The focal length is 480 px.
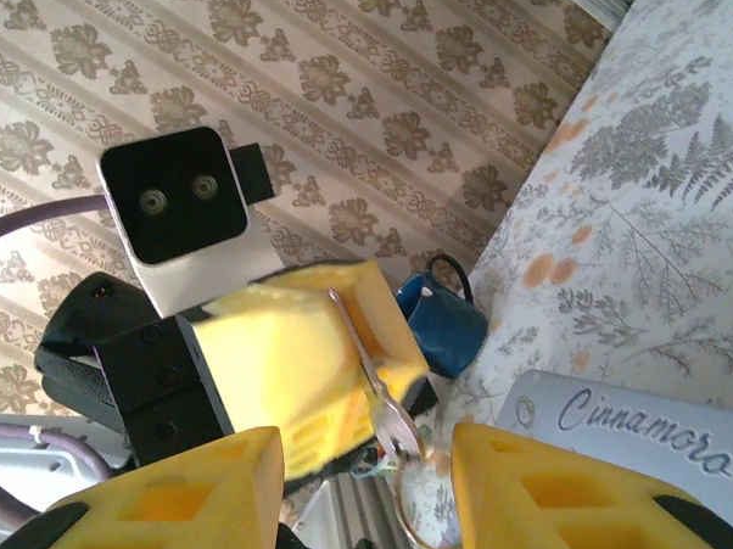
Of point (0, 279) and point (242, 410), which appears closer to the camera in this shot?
point (242, 410)

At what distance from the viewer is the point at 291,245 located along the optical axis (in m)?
0.65

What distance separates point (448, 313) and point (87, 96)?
52.4cm

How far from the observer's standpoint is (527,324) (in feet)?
1.43

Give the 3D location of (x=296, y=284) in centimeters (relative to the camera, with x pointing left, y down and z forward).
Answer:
(2.0, 0.3, 13.4)

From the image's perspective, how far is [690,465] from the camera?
162 millimetres

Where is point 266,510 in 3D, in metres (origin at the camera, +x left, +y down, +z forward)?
(0.017, 0.041, 0.082)

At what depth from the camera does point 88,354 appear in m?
0.21

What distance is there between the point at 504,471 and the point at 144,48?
2.251ft

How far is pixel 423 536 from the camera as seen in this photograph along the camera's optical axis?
40.6 centimetres

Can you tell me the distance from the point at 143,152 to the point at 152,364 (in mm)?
70

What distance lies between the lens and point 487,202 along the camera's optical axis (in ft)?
2.27

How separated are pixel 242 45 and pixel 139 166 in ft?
1.76

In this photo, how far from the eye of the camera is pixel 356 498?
55.6 centimetres

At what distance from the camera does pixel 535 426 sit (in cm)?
24.2

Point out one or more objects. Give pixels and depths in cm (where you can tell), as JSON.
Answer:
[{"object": "wire ring", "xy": [429, 517]}, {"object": "blue mug", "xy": [438, 325], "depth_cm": 47.0}, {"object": "thin silver key", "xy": [380, 384], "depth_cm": 10.4}]

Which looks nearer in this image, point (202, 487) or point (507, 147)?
point (202, 487)
